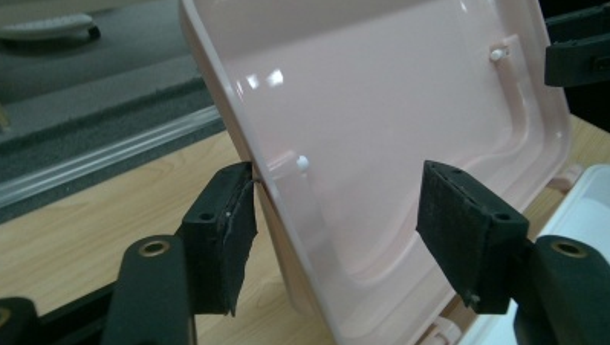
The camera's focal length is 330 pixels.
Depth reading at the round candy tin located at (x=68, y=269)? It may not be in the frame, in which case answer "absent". absent
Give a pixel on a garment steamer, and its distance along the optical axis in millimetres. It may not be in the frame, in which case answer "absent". absent
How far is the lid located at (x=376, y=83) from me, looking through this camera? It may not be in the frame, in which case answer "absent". ~175 millimeters
